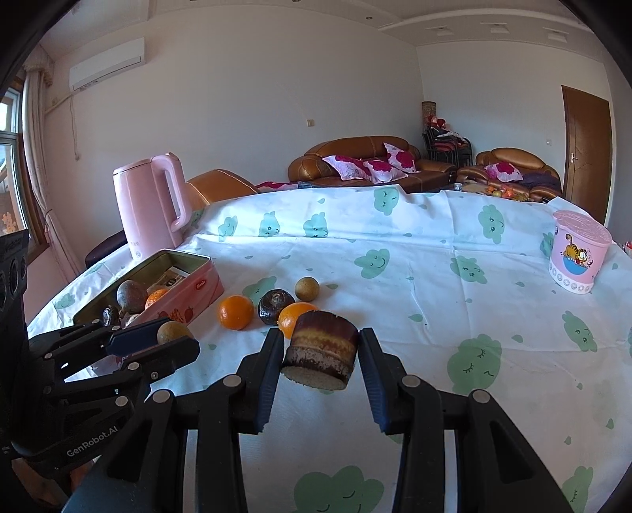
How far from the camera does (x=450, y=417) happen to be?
6.0cm

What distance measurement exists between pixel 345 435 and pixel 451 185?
323.5cm

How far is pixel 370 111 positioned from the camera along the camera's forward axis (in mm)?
2787

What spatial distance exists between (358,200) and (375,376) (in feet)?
1.12

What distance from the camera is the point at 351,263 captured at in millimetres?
314

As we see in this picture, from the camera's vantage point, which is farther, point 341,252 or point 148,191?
point 148,191

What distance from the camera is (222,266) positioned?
35.3 centimetres

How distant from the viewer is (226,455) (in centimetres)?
4.5

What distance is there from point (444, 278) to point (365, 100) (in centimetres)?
343.8

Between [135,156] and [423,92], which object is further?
[423,92]

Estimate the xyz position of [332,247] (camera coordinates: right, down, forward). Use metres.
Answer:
(0.020, -0.036, 0.356)

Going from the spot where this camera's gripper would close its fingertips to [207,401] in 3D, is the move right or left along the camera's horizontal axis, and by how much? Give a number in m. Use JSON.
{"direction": "left", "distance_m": 0.037}

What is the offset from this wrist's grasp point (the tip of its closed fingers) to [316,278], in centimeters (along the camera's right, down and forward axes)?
(-0.3, -2.9, 16.3)

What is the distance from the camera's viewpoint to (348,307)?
24.1 cm

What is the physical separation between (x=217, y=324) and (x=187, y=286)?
0.06 metres

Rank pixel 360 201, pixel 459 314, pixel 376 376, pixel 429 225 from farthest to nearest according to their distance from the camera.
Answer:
1. pixel 360 201
2. pixel 429 225
3. pixel 459 314
4. pixel 376 376

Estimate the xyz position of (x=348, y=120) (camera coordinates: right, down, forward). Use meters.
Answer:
(0.376, -1.954, 2.666)

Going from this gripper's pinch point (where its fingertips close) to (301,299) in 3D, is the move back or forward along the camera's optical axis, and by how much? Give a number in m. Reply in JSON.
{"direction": "forward", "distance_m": 0.127}

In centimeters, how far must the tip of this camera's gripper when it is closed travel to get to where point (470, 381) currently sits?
12.2

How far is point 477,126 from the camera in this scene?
8.982 ft

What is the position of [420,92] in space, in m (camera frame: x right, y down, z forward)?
(1.802, -3.196, 3.170)

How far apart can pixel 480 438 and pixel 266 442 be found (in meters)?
0.14

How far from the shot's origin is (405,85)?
295.1cm

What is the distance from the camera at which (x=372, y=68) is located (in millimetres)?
2536

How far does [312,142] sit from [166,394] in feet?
9.57

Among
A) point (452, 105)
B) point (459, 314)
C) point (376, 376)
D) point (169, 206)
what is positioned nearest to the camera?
point (376, 376)

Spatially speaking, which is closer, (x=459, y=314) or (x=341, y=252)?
(x=459, y=314)
